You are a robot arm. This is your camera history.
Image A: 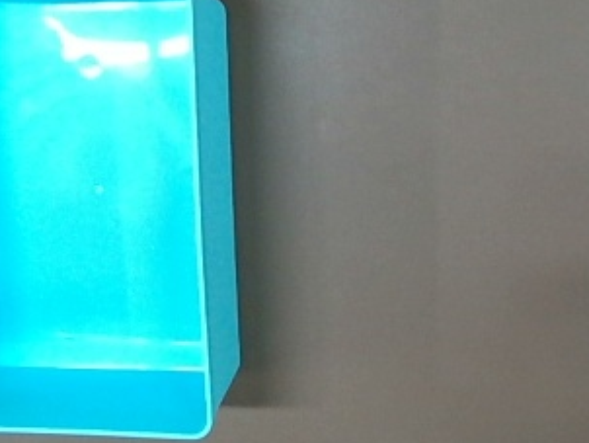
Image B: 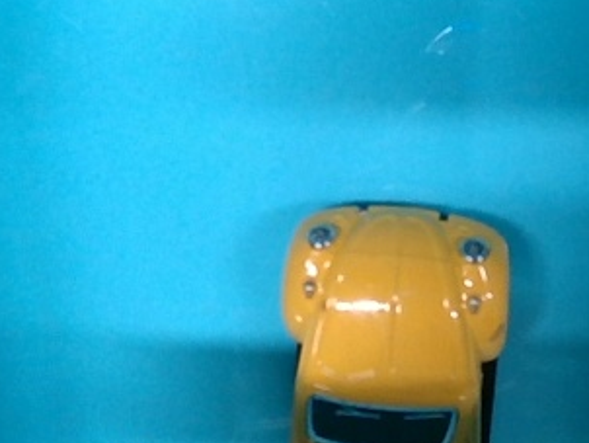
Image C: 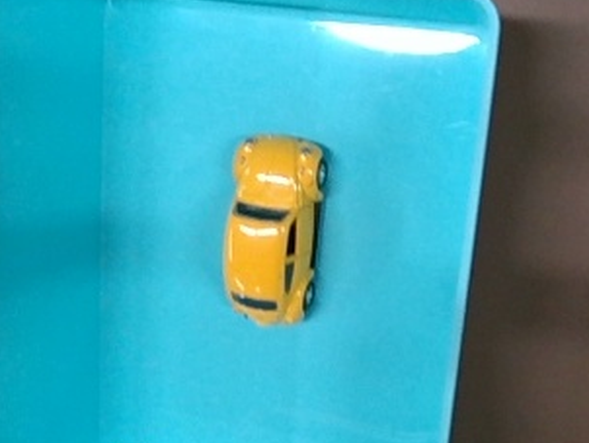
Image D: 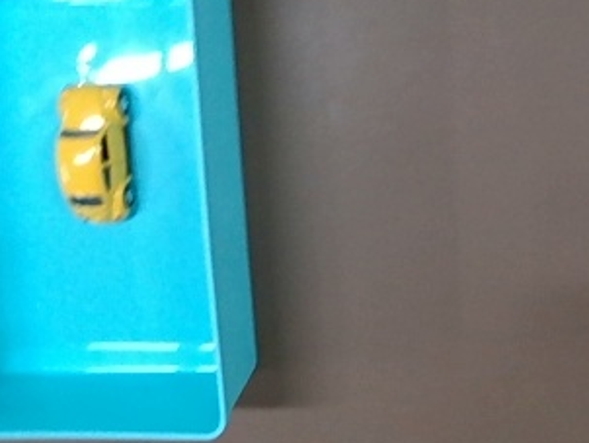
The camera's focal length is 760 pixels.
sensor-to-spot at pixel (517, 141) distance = 21.2 inches
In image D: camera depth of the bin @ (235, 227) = 22.5 inches
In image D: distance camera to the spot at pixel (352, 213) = 22.7 inches
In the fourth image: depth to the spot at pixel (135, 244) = 24.7 inches
